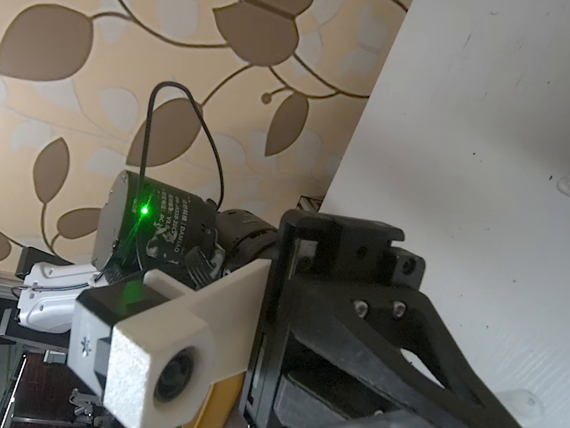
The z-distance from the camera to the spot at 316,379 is 17.4 centimetres.
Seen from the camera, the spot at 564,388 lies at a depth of 31.8 centimetres.
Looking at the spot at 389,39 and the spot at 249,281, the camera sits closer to the spot at 249,281.
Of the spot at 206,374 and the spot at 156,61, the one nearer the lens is the spot at 206,374.
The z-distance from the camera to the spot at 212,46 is 62.4 centimetres.
